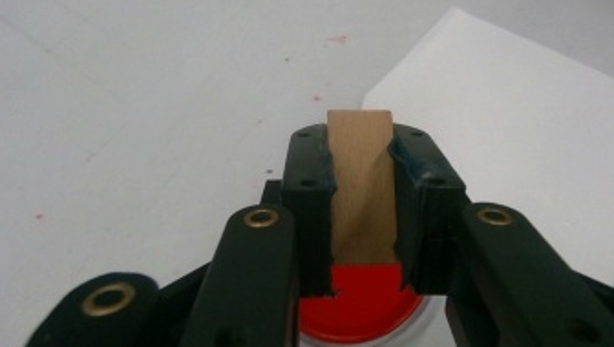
Assess if the point at (530,143) is at a larger distance from the camera than the point at (532,241).
Answer:
yes
Estimate the camera's range to the point at (6,231).
Answer:
21.0 cm
Report the point-to-point distance between the point at (532,241) and the point at (368,53).
Answer:
18.0 cm
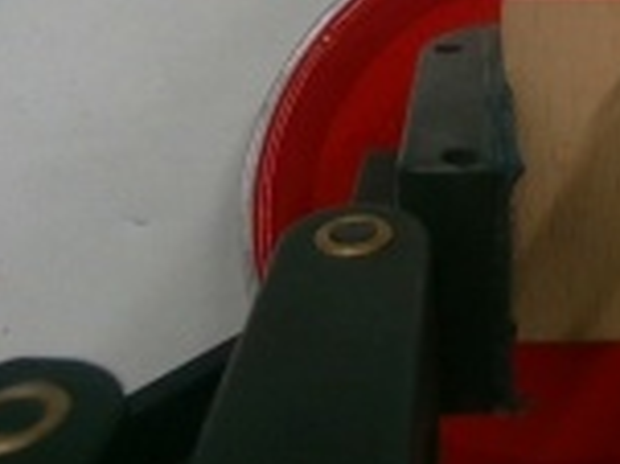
Assess if the point at (466,166) is at a larger distance from the camera than the point at (51,268).
Answer:
no
Estimate the camera's range to the point at (55,334).
Answer:
13.6 cm
Report the point-to-point distance between the point at (367,75) and the point at (51,268).
Answer:
5.4 cm
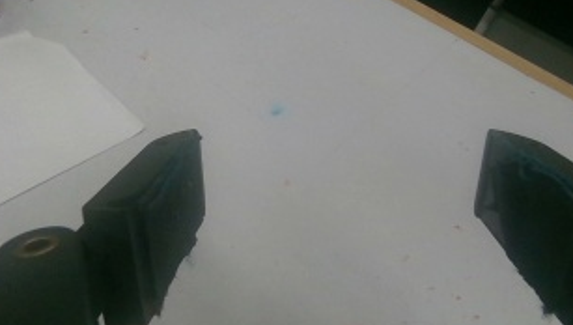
Assess if the point at (469,141) is at a larger distance from the camera than the point at (277,228).
Answer:
yes
Estimate the camera's range to the point at (516,228).
Answer:
8.4 cm
Report the point-to-point distance between the point at (198,303) and the point at (469,141).
Answer:
22.4 cm
